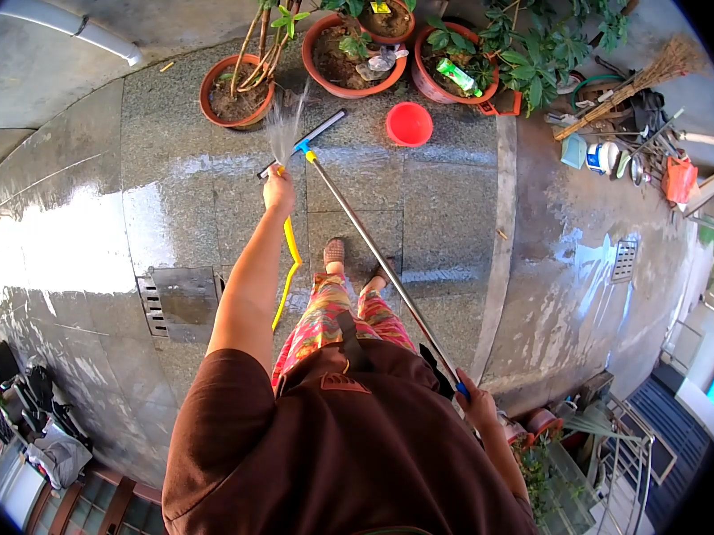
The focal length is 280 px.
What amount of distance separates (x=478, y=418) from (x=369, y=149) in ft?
3.65

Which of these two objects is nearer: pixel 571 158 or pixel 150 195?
pixel 150 195

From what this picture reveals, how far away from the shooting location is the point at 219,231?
1194mm

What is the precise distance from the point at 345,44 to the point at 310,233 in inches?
32.71

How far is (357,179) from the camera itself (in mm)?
1192

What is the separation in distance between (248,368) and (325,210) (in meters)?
1.04

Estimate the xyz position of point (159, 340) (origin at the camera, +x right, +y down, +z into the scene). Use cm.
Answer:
(-115.7, 45.5, 127.5)

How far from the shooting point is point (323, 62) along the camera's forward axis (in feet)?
2.68

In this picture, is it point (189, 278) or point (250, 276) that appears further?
point (189, 278)

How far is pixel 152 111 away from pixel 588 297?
331.2 centimetres

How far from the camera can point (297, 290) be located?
134.3 centimetres

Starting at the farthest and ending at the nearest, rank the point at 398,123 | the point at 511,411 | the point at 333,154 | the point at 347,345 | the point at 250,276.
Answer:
the point at 511,411, the point at 333,154, the point at 398,123, the point at 347,345, the point at 250,276

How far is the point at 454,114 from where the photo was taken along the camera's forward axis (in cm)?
112.9

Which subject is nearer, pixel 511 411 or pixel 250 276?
pixel 250 276

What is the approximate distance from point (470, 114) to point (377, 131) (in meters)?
0.48

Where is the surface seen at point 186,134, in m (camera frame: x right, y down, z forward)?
(-0.810, -0.632, 1.007)

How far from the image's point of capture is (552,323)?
174.6cm

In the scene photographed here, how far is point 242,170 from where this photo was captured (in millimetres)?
1117

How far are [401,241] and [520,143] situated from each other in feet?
3.18

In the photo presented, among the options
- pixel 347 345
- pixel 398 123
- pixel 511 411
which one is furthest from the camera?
pixel 511 411

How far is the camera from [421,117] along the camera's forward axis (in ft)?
3.27

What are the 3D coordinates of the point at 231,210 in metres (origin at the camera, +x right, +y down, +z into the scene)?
(-0.587, -0.265, 1.169)

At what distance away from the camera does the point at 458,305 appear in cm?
145.7
